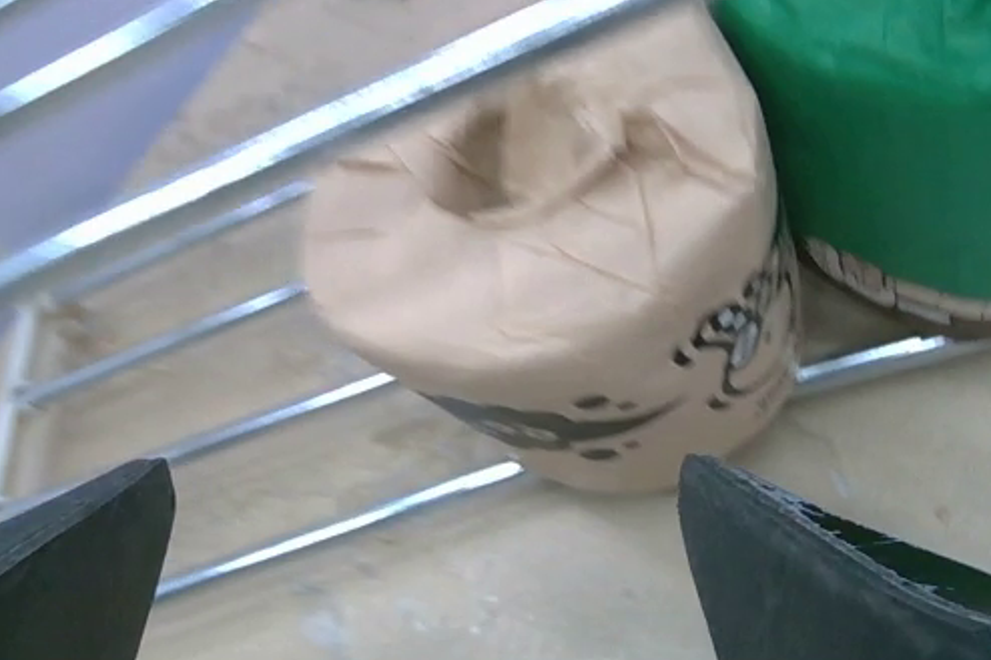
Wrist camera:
Direction in the image for moving the tan-wrapped roll at pixel [550, 265] to the green roll at pixel [987, 59]? Choose up or down.
1. up
2. down
1
The green roll at pixel [987, 59] is the target. Which way does the tan-wrapped roll at pixel [550, 265] have to move in the image to reach it, right or left?
1. left
2. right
2
